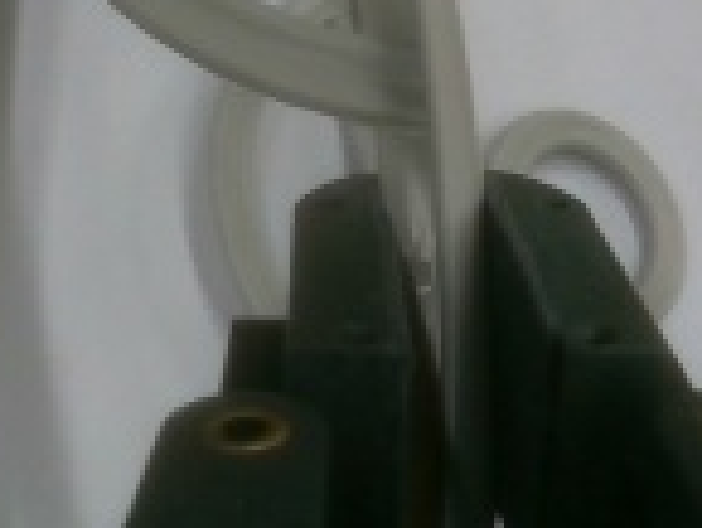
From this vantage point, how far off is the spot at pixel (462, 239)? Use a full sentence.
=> The camera is separated from the spot at pixel (462, 239) by 91 mm.
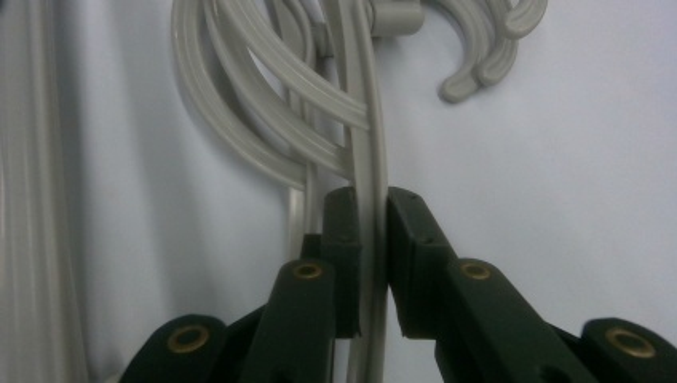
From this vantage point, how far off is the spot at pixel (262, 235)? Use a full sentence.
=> The camera is separated from the spot at pixel (262, 235) by 124 mm.
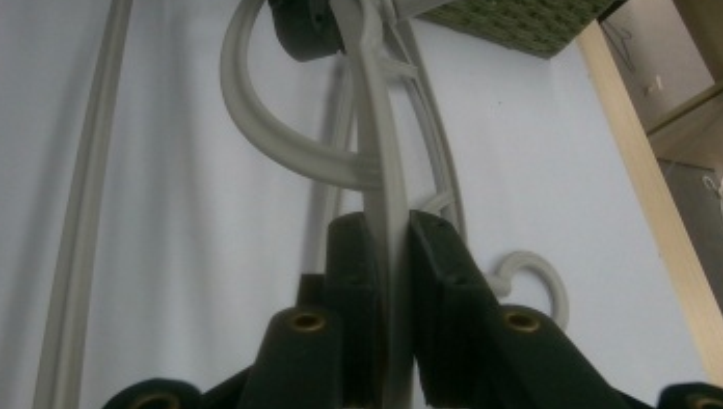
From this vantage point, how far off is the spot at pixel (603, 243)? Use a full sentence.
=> The camera is separated from the spot at pixel (603, 243) by 374 mm.
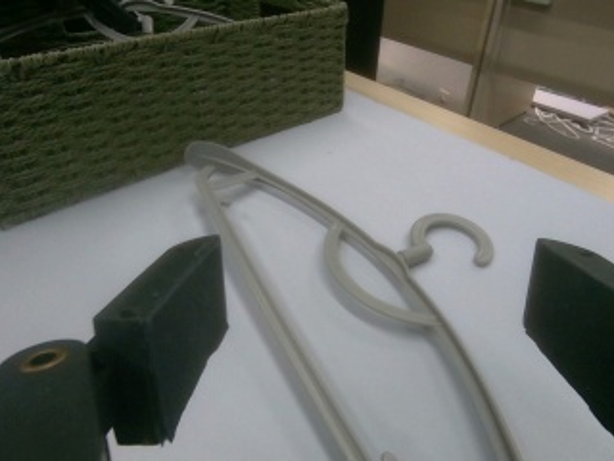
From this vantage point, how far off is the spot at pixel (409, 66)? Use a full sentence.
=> The camera is separated from the spot at pixel (409, 66) by 2426 mm.
